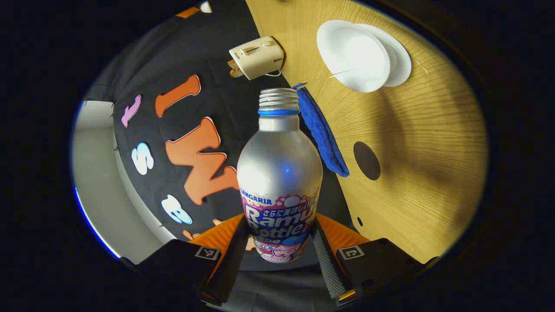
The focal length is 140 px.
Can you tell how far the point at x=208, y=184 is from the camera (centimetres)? 56.8 cm.
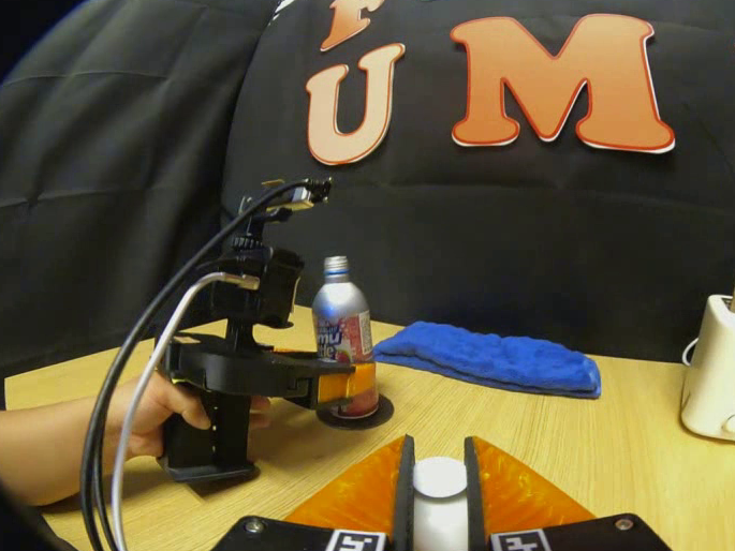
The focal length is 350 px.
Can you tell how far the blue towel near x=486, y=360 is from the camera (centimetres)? 44.0 cm.
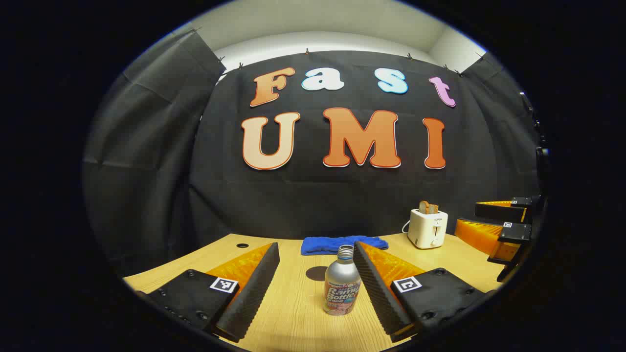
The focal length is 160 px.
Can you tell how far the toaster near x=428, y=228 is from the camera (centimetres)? 43.3 cm.
